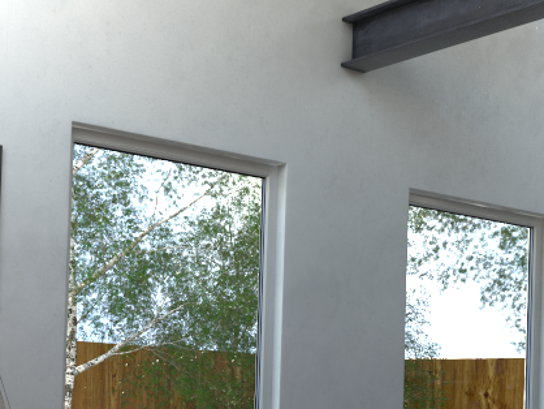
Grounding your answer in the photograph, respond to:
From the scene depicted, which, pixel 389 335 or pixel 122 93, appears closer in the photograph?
pixel 122 93

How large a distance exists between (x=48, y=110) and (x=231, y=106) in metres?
0.80

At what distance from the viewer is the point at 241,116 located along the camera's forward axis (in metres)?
4.59

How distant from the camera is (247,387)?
456 centimetres

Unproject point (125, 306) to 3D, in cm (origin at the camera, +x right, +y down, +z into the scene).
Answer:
(-55, 38, 426)

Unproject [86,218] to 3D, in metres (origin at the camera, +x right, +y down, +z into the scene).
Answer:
(-0.68, 0.05, 4.21)

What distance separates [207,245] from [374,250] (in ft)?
2.68

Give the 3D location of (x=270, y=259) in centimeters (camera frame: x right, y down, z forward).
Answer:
(-1, 23, 467)

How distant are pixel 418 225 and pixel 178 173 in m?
1.29

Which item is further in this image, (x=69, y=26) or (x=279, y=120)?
(x=279, y=120)

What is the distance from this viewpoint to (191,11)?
4.50 meters

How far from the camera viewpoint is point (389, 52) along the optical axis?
4.74m

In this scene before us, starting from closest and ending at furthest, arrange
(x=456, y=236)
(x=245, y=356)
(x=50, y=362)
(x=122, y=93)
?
(x=50, y=362) < (x=122, y=93) < (x=245, y=356) < (x=456, y=236)

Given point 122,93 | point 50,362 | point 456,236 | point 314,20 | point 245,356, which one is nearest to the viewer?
point 50,362

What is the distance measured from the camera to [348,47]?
16.4 feet

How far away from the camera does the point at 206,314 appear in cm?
448

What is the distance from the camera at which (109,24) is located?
14.0 feet

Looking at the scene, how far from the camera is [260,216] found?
471cm

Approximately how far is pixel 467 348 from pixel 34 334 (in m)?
2.28

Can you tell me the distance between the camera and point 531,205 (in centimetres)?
563

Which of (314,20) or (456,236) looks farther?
(456,236)

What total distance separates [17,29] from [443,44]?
1658mm

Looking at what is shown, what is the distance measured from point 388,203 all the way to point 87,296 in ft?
4.95
